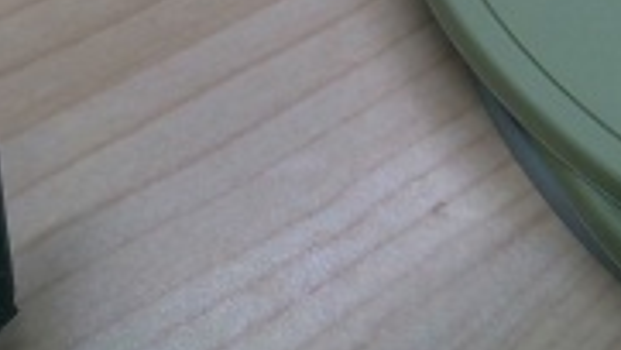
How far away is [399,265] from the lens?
0.110 m

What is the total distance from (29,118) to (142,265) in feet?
0.100

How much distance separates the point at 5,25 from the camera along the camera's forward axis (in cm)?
12.1

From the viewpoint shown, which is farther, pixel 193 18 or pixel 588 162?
pixel 193 18

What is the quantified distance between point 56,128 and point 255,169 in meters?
0.032

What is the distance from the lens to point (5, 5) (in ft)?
0.402

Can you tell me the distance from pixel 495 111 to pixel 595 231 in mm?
24

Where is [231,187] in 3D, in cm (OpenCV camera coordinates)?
(-1.2, 0.2, 11.3)

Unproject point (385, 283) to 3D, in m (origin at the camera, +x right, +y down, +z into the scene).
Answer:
(0.011, 0.015, 0.109)

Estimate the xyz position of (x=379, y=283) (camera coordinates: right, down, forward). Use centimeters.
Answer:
(1.0, 1.5, 10.9)

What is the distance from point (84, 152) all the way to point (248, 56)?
0.031 metres

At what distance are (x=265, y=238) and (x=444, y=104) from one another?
37 mm

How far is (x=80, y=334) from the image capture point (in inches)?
4.04

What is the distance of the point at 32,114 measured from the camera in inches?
4.52

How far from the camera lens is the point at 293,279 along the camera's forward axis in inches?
4.25

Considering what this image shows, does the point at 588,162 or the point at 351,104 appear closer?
the point at 588,162

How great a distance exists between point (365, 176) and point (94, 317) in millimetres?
45

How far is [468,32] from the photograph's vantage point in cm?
10.0

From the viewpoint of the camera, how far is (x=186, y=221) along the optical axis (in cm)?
11.0

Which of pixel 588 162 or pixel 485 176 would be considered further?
pixel 485 176

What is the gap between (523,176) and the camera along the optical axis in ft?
0.387
